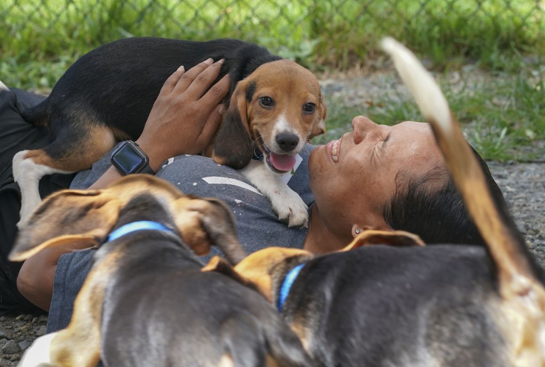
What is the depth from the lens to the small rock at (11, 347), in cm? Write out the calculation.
Opposite edges: (2, 348), (21, 348)
Real size parallel to the image plane ≈ 8.6 cm
Size in pixels = 21 − 2 = 19 px
Focal length ≈ 680 px
Depth = focal length × real size ÷ size in pixels = 680 × 8.6 ÷ 19 = 307.8 cm
